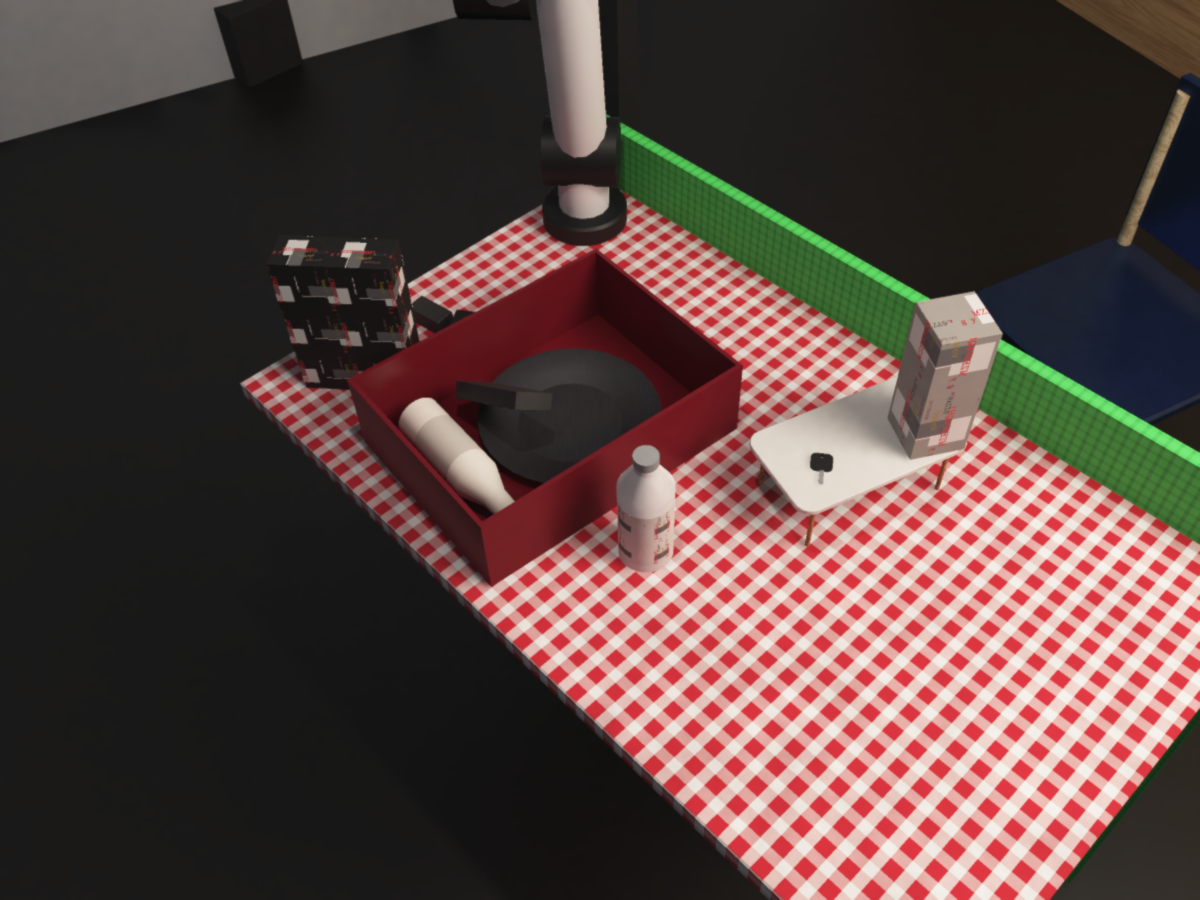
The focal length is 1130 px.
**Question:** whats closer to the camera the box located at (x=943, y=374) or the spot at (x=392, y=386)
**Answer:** the box located at (x=943, y=374)

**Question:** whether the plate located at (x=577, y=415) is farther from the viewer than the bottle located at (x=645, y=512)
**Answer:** yes

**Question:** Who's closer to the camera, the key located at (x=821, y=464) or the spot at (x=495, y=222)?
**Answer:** the key located at (x=821, y=464)

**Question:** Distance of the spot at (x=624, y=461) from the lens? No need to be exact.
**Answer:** about 1.4 m

